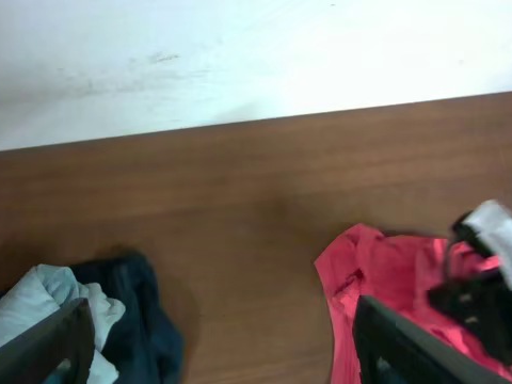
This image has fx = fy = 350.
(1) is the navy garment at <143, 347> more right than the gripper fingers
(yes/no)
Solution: no
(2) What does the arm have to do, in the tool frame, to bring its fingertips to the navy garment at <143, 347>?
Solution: left by 106 mm, down by 300 mm, forward by 239 mm
